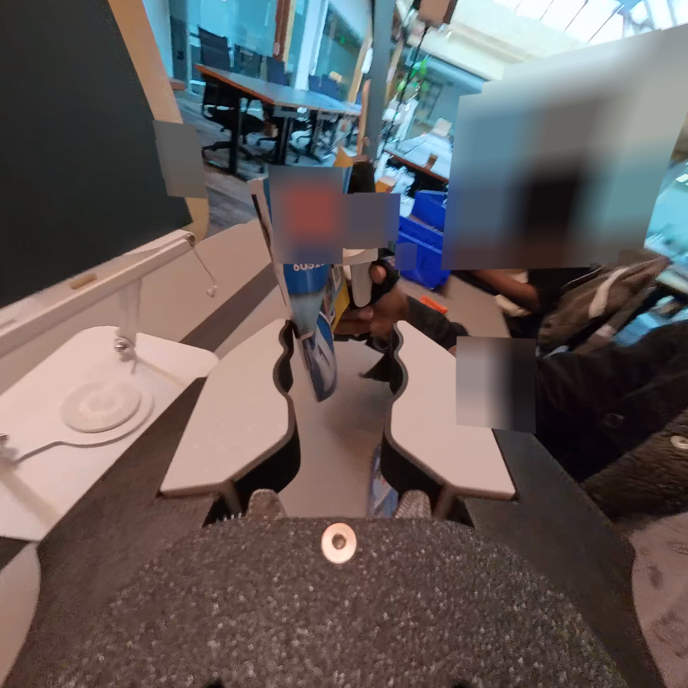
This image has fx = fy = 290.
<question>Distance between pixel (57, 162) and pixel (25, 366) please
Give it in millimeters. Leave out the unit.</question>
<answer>246</answer>
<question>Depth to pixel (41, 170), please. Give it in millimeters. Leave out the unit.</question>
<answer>170</answer>
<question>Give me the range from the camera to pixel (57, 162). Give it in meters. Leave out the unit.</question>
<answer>0.178</answer>
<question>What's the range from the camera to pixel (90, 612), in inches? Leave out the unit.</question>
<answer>1.7</answer>
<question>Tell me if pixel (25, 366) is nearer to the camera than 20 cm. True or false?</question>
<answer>False</answer>
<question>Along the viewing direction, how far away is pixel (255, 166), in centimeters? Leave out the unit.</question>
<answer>344.8</answer>
